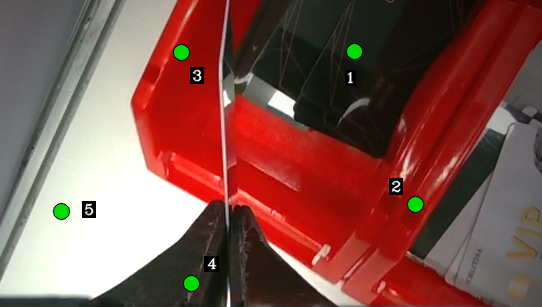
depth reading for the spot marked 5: 315 mm
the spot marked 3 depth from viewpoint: 209 mm
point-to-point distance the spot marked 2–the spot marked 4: 118 mm
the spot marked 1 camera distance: 242 mm
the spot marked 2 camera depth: 181 mm
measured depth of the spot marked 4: 84 mm
